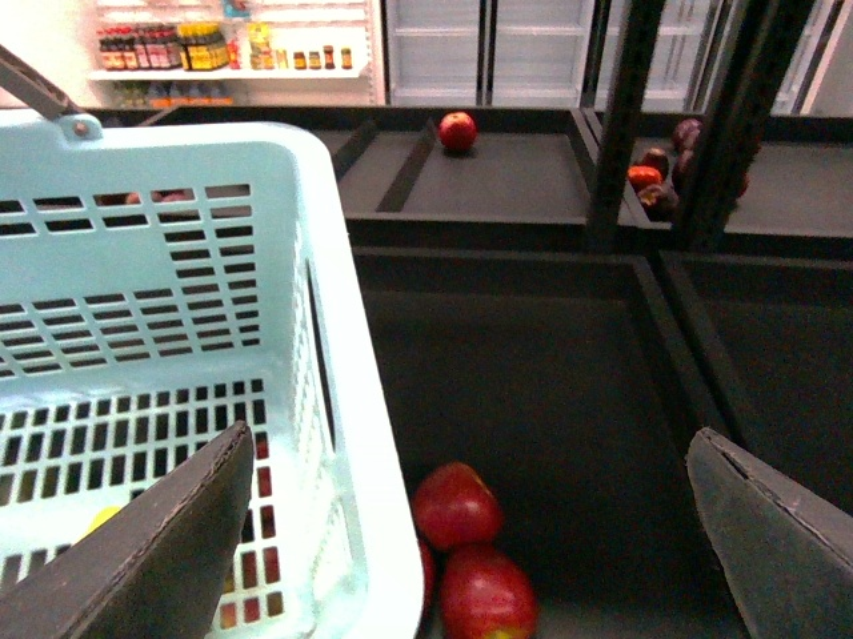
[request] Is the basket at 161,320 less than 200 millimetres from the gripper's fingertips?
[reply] No.
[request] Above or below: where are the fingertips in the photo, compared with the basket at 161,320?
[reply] Below.
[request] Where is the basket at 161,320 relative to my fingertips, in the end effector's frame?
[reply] Left: 193 millimetres, down: 111 millimetres and forward: 244 millimetres.
